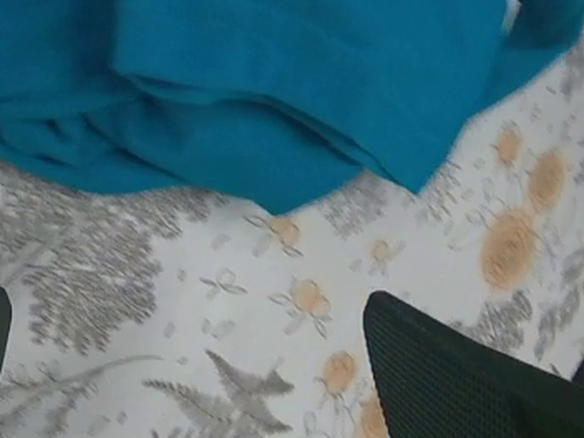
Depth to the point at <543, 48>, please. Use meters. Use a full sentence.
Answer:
The point at <543, 48> lies at roughly 0.266 metres from the camera.
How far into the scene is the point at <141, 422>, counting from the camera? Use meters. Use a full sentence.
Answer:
The estimated depth of the point at <141, 422> from the camera is 0.241 metres.
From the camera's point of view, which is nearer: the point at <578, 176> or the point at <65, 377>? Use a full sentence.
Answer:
Depth-wise, of the point at <578, 176> and the point at <65, 377>, the nearer is the point at <65, 377>.
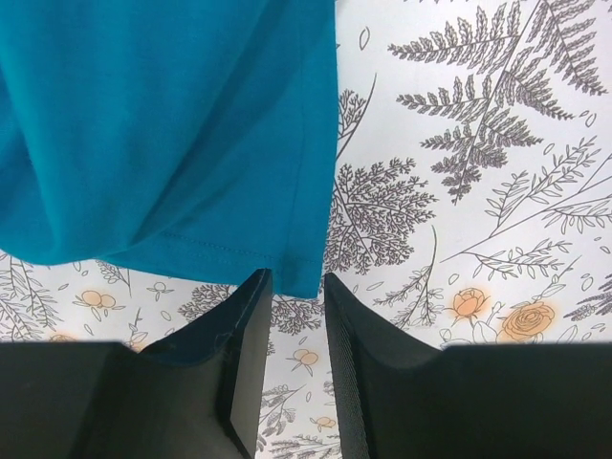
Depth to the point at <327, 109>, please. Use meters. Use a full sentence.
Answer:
The point at <327, 109> lies at roughly 0.138 metres from the camera.
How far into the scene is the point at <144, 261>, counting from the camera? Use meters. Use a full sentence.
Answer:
The estimated depth of the point at <144, 261> from the camera is 0.170 metres.
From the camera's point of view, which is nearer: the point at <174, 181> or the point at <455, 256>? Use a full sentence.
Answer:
Depth-wise, of the point at <174, 181> and the point at <455, 256>, the nearer is the point at <174, 181>.
